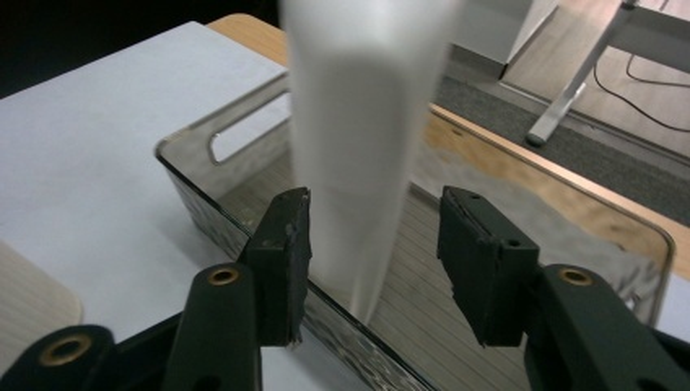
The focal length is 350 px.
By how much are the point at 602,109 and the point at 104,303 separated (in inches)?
70.34

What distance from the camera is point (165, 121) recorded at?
339mm

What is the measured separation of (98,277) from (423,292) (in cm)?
22.3

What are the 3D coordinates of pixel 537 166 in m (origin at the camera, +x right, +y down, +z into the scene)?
(0.122, -0.018, 0.221)

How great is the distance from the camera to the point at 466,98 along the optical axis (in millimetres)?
1459

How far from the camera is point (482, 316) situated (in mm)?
78

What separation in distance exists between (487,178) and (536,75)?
5.348ft

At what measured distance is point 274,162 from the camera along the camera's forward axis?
1.018ft

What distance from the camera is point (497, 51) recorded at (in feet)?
5.027

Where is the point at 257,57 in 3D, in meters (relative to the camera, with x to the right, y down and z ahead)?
(-0.101, -0.163, 0.415)

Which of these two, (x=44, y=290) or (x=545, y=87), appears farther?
(x=545, y=87)

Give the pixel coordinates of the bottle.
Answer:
(358,147)

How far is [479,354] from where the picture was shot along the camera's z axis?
221 millimetres

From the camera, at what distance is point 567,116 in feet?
4.623

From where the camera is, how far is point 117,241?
256 mm

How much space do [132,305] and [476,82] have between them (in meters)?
1.595

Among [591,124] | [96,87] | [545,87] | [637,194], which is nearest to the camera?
[96,87]

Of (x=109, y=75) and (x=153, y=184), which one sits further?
(x=109, y=75)
